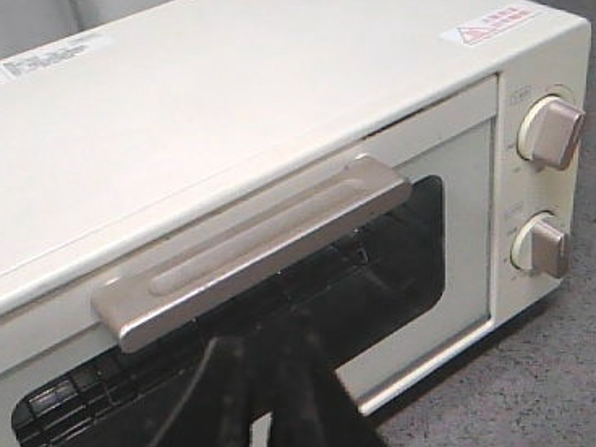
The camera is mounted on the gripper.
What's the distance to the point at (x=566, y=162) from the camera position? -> 40.5 centimetres
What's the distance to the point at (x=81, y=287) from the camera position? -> 28.7 centimetres
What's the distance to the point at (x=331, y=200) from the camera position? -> 31.9 centimetres
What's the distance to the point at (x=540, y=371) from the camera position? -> 48.3 centimetres
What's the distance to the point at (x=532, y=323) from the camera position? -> 51.5 centimetres
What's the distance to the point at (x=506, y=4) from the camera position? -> 41.8 centimetres
